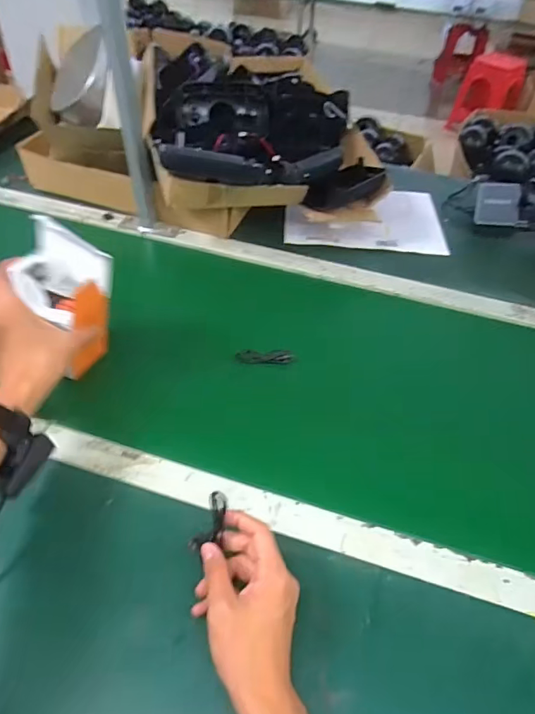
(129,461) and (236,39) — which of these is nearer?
(129,461)

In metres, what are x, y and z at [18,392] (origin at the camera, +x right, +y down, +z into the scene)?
(-0.242, 0.035, 0.459)

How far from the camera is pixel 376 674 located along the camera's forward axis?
42.1 centimetres

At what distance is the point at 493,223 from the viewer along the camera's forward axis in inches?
34.45

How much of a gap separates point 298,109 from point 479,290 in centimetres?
46.9

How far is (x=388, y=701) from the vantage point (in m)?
0.411

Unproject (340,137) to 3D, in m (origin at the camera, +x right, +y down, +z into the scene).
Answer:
(0.140, -0.421, 0.906)

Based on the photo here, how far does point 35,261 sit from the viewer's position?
1.747ft

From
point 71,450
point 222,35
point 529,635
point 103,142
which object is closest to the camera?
point 529,635

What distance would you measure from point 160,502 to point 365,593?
226mm

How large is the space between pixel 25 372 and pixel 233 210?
18.21 inches

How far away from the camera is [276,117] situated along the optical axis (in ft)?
2.845

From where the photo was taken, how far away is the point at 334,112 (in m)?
0.880

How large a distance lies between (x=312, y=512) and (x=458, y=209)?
0.710 meters

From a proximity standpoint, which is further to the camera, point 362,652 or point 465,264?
point 465,264

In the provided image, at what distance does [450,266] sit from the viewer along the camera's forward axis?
0.880 m

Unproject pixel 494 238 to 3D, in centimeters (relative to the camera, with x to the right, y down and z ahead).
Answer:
(42.3, -22.0, 88.2)

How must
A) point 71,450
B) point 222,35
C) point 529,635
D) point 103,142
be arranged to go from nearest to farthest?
point 529,635 < point 71,450 < point 103,142 < point 222,35

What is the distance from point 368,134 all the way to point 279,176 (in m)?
1.561

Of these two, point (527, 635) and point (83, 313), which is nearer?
point (527, 635)

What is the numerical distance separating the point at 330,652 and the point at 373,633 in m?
0.044

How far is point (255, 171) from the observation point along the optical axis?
71.4 cm

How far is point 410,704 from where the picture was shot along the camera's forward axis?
0.409 metres
